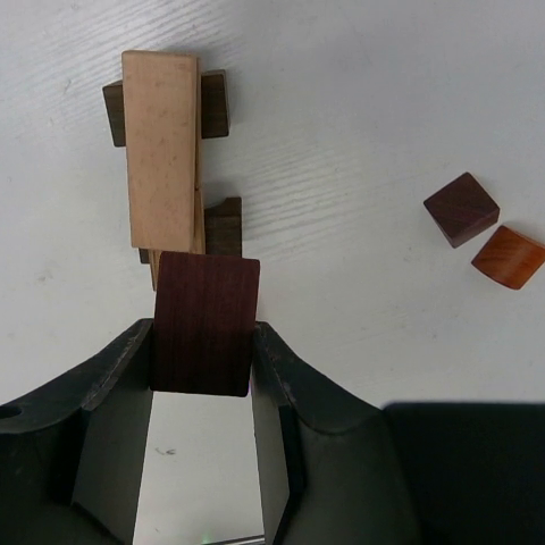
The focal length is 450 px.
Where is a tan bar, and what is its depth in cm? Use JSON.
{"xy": [162, 147], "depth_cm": 19.8}
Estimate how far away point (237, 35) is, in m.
0.228
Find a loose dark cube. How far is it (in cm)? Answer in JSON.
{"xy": [460, 208], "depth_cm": 25.5}
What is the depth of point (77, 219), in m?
0.282
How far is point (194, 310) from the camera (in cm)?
13.4
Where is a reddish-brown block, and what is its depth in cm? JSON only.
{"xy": [206, 304], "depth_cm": 13.4}
